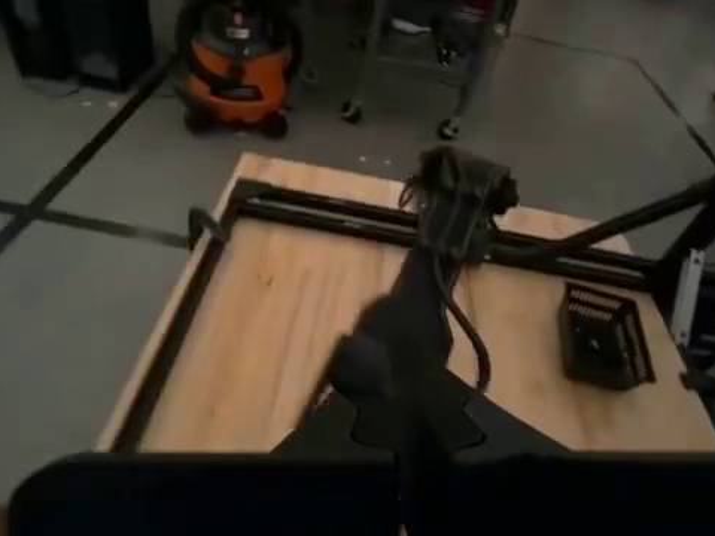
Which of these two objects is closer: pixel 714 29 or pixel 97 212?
pixel 97 212

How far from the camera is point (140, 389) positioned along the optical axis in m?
0.553

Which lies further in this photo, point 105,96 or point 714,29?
point 714,29

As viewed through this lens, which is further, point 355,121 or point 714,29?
point 714,29

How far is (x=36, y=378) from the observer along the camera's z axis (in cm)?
143.7

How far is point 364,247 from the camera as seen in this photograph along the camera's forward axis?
80.5 centimetres

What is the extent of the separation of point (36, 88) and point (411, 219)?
2.807m

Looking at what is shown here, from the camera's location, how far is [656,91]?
13.132 ft

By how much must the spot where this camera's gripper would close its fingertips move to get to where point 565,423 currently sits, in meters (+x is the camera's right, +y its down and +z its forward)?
(0.259, 0.182, 0.510)

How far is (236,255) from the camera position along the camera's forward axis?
0.745 m

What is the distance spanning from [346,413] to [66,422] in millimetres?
1584

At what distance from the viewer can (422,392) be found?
80 millimetres

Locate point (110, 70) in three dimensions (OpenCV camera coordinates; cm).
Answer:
(-140.8, -112.7, 273.5)

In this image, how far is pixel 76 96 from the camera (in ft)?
8.824

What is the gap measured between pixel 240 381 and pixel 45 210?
6.094 feet

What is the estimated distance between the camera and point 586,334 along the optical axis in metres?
0.719

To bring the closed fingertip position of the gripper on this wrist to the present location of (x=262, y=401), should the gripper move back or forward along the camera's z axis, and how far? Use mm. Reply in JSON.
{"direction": "forward", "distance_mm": 468}

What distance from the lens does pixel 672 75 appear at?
4.162 m

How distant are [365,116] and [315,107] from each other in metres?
0.316

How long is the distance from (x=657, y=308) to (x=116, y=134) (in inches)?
99.81

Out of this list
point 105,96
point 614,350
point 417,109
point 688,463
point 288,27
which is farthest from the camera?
point 417,109

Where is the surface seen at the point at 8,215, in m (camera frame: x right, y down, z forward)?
(-1.425, -0.215, 1.944)

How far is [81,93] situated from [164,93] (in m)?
0.448

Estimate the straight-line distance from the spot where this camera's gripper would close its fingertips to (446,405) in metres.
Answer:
0.040

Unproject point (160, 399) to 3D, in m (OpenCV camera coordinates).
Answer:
(-0.230, 0.154, 0.558)

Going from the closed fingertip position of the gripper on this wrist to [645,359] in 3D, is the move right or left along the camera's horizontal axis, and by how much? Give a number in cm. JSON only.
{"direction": "right", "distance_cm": 38.1}

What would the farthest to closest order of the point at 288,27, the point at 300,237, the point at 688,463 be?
the point at 288,27 → the point at 300,237 → the point at 688,463
